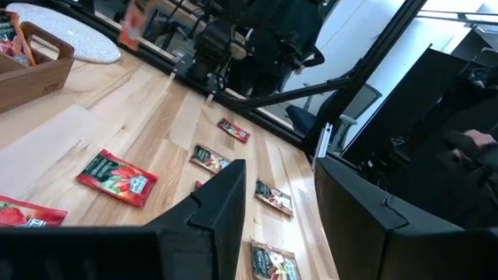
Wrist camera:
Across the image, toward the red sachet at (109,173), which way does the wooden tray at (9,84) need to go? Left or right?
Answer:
right
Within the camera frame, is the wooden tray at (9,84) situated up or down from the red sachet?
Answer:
up
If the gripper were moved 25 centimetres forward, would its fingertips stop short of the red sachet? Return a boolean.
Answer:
false
